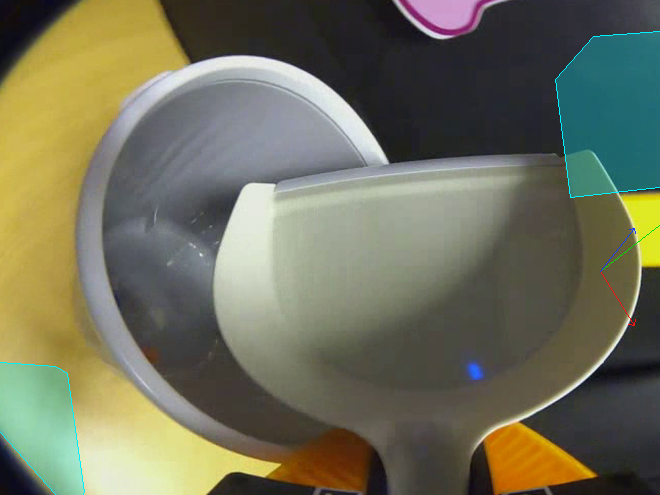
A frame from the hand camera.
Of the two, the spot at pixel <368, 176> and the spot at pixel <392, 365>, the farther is the spot at pixel <368, 176>.
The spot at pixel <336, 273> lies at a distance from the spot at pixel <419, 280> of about 1.8 inches.
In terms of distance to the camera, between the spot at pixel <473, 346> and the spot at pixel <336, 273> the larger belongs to the spot at pixel <336, 273>.
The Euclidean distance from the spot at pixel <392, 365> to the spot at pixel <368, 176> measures 4.5 inches.
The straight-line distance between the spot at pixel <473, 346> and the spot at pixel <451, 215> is 3.0 inches.
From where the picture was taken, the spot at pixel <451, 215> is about 6.3 inches away.
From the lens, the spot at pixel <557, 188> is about 5.5 inches away.
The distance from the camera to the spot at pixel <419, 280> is 6.2 inches.
